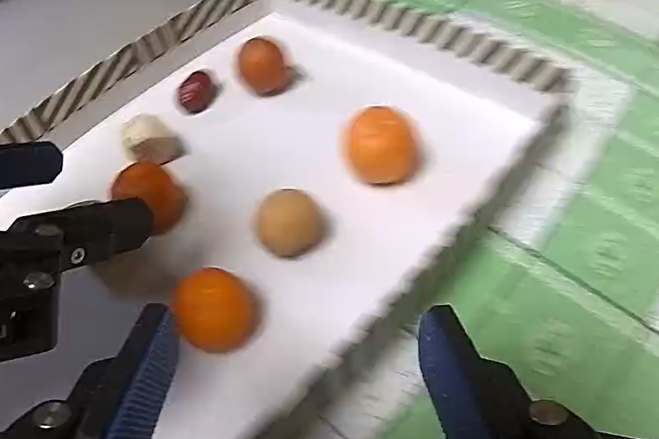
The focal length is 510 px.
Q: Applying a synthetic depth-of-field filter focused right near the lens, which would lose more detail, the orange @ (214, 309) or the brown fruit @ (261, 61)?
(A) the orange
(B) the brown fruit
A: B
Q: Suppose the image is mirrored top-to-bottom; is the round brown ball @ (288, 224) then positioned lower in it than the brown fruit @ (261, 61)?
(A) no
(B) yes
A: A
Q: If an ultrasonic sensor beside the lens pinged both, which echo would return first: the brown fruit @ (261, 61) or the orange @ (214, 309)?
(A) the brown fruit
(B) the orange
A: B
